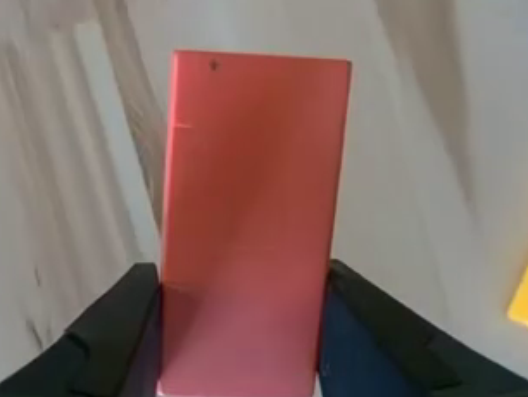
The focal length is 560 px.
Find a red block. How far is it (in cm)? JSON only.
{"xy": [256, 104], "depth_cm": 9.1}
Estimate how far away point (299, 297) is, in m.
0.10
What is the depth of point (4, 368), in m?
0.19
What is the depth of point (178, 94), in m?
0.09
